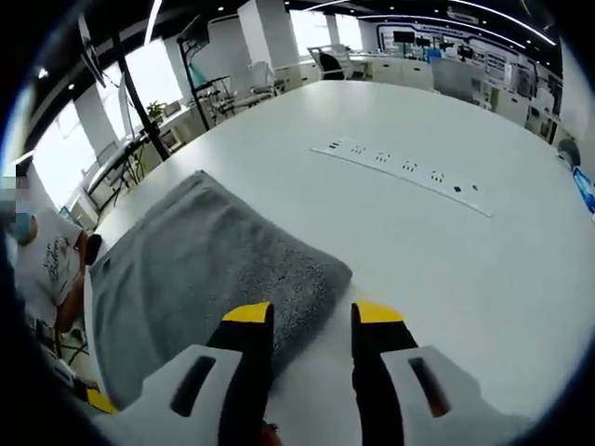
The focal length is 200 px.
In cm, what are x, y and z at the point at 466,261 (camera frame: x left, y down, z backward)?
(-15.1, 4.2, -13.8)

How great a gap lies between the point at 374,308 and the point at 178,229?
27.2 cm

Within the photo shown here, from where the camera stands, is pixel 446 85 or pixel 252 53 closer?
pixel 446 85

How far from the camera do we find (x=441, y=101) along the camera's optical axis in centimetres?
44.0

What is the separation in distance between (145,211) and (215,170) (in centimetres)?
18.5

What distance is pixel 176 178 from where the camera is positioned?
0.367 metres

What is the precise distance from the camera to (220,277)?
179 millimetres

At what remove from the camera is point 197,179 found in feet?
1.077

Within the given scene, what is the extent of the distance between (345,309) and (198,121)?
259.1 cm

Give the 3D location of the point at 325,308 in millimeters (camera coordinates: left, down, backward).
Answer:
(-15, 71, -142)

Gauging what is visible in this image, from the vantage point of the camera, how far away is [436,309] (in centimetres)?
12.0

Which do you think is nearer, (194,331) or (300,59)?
(194,331)

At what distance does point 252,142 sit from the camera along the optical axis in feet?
1.273

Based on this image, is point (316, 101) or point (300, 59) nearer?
point (316, 101)

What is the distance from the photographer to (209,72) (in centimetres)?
303.9

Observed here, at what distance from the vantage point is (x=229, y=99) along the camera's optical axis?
2630mm

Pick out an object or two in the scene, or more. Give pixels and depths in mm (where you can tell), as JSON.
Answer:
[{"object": "white power strip", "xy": [400, 169], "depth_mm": 241}, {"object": "towel", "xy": [204, 269], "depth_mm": 189}, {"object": "person", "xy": [37, 251]}]

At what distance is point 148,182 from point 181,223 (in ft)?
1.077
